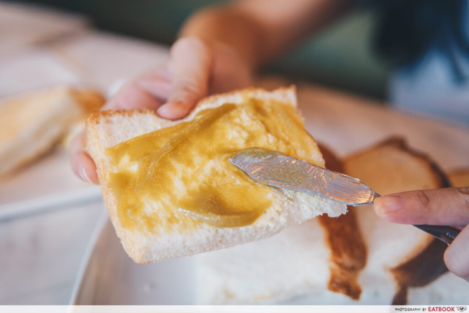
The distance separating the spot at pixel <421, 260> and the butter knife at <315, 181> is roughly 8.0 cm.
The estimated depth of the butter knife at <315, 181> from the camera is 18.7 cm.
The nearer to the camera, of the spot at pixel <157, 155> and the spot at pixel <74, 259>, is the spot at pixel <157, 155>.
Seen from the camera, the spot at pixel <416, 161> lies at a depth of 28.0 cm.
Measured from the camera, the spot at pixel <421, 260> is 22.3 cm away.
